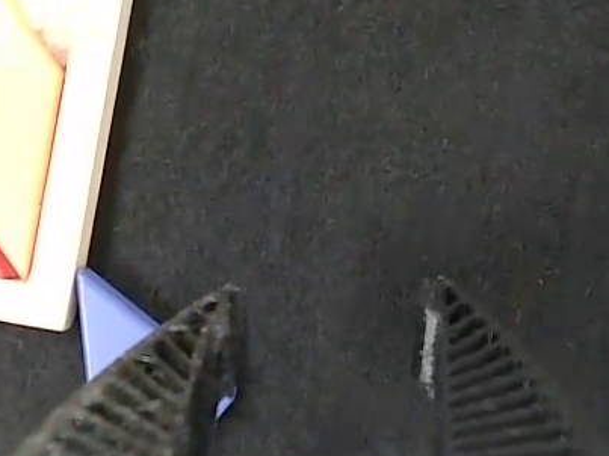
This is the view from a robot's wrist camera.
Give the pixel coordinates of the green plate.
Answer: no green plate in view
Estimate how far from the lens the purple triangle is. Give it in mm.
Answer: approx. 160 mm
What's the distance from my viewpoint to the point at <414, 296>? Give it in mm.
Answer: approx. 170 mm
